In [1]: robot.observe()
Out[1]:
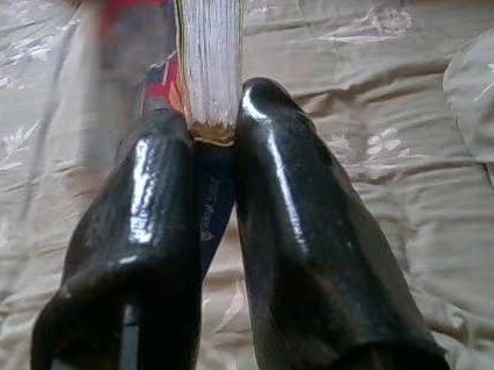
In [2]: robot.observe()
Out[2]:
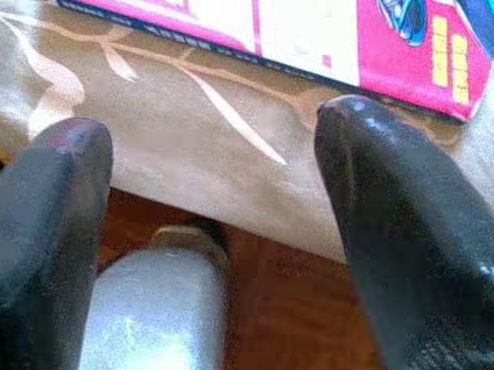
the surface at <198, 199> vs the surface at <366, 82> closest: the surface at <366, 82>
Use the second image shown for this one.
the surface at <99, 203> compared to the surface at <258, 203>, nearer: the surface at <99, 203>
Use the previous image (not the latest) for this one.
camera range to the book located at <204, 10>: 8cm
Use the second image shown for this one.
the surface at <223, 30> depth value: 21cm
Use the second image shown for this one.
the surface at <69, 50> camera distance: 22cm
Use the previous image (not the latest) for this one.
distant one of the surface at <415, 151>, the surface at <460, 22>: the surface at <460, 22>
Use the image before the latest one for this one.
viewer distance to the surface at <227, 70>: 8cm
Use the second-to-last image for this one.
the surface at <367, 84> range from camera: 66cm
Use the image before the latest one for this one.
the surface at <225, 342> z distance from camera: 43cm
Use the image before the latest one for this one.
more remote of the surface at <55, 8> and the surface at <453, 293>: the surface at <55, 8>
